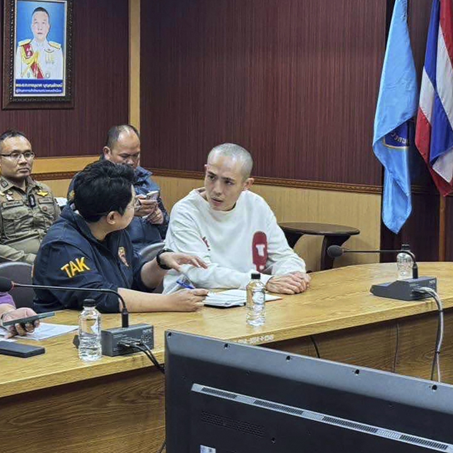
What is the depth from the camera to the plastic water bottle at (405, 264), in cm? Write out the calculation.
Edges: (404, 244), (406, 279)
Actual size across the view: about 14.7 cm
Size in pixels = sqrt((406 - 404)^2 + (279 - 244)^2) = 35 px
Focal length: about 1000 px
Depth = focal length * actual size / size in pixels = 1000 * 14.7 / 35 = 420.0 cm
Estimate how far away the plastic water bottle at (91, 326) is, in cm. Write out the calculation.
Edges: (87, 299), (90, 362)
Actual size across the view: about 17.7 cm
Size in pixels = sqrt((90 - 87)^2 + (362 - 299)^2) = 63 px
Depth = focal length * actual size / size in pixels = 1000 * 17.7 / 63 = 281.0 cm
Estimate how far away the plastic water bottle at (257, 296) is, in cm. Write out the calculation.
Edges: (256, 272), (255, 326)
Actual size across the view: about 17.7 cm
Size in pixels = sqrt((256 - 255)^2 + (326 - 272)^2) = 54 px
Depth = focal length * actual size / size in pixels = 1000 * 17.7 / 54 = 327.8 cm
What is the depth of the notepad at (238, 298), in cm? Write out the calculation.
Edges: (204, 304), (278, 295)
Actual size across the view: about 27.0 cm
Size in pixels = sqrt((278 - 204)^2 + (304 - 295)^2) = 75 px
Depth = focal length * actual size / size in pixels = 1000 * 27.0 / 75 = 360.0 cm
